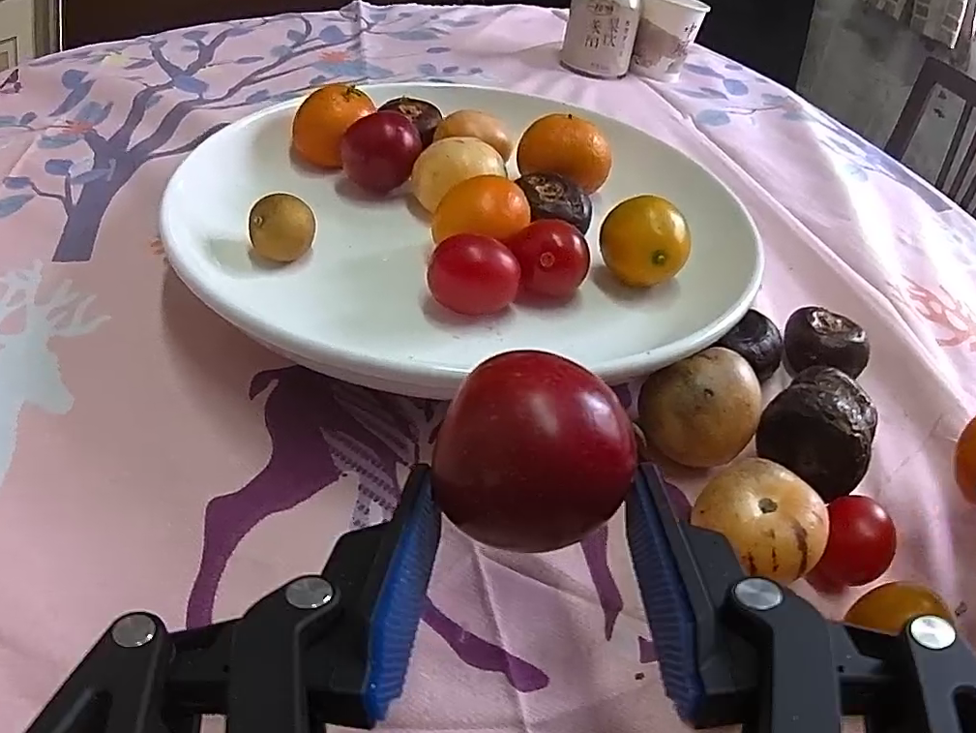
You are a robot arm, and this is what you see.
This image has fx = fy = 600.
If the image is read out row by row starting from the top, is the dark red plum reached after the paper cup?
yes
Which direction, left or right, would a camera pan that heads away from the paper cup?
left
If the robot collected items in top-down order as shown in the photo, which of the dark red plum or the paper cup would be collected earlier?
the paper cup
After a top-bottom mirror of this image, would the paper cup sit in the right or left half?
right
